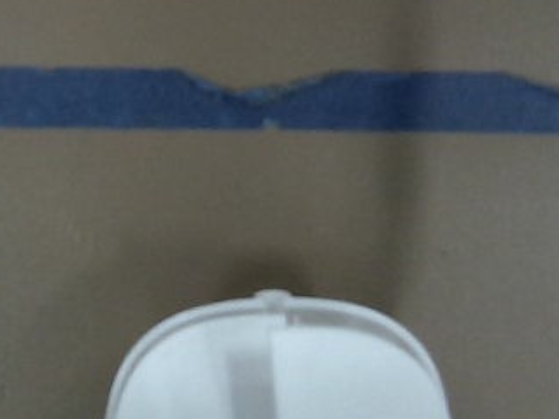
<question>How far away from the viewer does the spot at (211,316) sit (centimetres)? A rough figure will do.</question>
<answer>13 cm</answer>
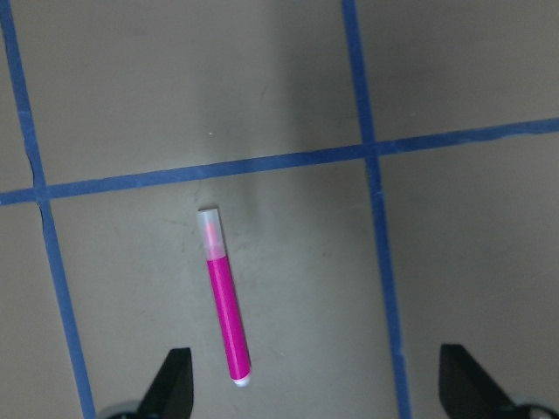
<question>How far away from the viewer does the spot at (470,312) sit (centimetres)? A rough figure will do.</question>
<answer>31 cm</answer>
